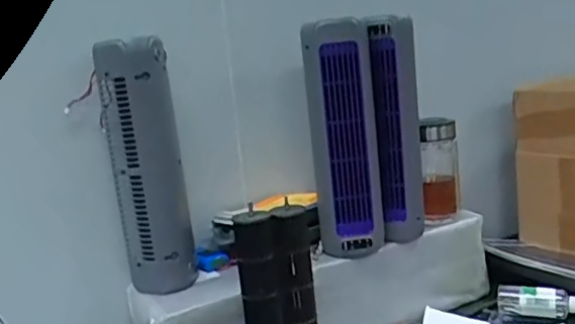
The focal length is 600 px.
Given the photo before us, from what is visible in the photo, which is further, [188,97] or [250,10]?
[188,97]

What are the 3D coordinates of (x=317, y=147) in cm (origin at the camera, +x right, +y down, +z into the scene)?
(3.9, -1.8, 76.8)

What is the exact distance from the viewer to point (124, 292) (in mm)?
777

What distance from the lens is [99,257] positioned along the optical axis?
32.02 inches

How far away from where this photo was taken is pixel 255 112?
2.731 ft

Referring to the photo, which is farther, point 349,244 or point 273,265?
point 349,244

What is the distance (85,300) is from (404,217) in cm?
44.5

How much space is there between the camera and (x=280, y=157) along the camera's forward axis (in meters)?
0.838

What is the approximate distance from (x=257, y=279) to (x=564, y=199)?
0.599 m

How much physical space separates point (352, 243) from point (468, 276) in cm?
21.8

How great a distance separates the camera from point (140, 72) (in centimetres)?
69.0

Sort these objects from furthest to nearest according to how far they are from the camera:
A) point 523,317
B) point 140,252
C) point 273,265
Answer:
point 523,317
point 140,252
point 273,265

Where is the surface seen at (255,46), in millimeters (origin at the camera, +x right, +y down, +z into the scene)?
(-43, -153, 801)

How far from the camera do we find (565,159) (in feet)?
3.293

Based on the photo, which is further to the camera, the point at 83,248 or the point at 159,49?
the point at 83,248

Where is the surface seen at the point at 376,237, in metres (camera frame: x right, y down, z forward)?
(0.118, 0.100, 0.798)

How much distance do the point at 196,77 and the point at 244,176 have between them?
0.157 meters

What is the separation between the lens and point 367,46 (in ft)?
2.470

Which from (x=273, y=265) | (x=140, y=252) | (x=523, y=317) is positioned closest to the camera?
(x=273, y=265)

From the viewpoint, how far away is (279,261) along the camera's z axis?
2.171 feet

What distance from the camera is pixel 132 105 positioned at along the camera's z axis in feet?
2.257

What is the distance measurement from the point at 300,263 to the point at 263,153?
220 mm

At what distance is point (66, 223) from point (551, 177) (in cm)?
78.9
